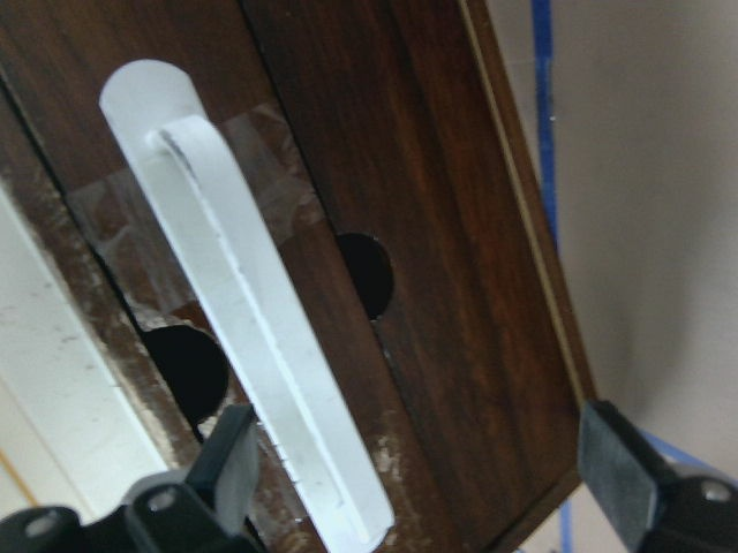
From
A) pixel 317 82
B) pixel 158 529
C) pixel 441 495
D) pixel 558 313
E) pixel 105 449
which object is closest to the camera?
pixel 158 529

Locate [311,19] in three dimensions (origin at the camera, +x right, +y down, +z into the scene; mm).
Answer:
(-25, -98, 206)

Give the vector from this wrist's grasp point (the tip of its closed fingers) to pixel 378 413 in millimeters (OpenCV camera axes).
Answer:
(-11, 21, 74)

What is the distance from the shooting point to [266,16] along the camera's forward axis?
0.197 m

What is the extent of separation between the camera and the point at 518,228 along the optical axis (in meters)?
0.267

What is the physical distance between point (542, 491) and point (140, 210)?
246 mm

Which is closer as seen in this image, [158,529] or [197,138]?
[158,529]

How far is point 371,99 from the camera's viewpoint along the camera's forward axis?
0.221 m

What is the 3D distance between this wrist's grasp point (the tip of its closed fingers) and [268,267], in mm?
62

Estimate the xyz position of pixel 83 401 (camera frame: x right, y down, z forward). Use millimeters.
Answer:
(-99, 43, 180)

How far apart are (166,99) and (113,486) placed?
13.4cm

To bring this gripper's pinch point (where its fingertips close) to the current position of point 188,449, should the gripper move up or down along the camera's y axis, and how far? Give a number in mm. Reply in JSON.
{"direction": "down", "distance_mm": 24}

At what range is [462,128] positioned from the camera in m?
0.245

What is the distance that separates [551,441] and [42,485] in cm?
23.6

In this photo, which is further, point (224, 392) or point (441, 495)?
point (441, 495)

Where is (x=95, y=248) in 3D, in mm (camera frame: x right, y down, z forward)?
(-91, -9, 174)

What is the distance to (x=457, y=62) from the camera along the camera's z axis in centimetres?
24.1

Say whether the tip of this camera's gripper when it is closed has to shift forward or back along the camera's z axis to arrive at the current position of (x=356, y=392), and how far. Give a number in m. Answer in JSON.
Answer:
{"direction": "forward", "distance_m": 0.068}

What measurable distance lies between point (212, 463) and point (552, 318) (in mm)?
213

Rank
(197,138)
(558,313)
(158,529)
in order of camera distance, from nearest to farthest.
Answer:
(158,529)
(197,138)
(558,313)

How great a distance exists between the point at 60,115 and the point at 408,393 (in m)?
0.169

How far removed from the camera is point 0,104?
0.159 metres

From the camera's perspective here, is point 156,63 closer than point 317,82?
Yes

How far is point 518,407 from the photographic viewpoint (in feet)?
0.909

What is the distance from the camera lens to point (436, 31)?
23.4 centimetres

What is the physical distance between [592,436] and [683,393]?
165 mm

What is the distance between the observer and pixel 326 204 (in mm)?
215
